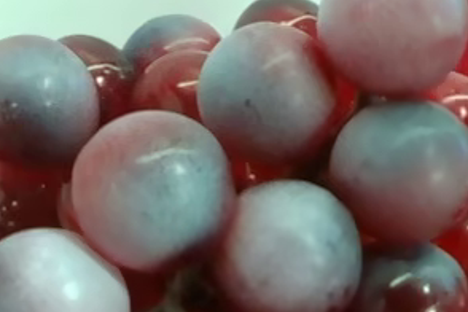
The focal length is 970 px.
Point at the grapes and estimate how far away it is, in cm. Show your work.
Location: (252, 222)
Edge pixels: (226, 233), (359, 283)
Size in pixels = sqrt((359 - 226)^2 + (283 - 233)^2) = 142 px
Real size ≈ 1.6 cm
Distance = focal length * real size / size in pixels = 970 * 1.6 / 142 = 10.9 cm
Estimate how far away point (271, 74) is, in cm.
11.5
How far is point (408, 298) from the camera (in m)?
0.113
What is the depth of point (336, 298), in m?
0.109
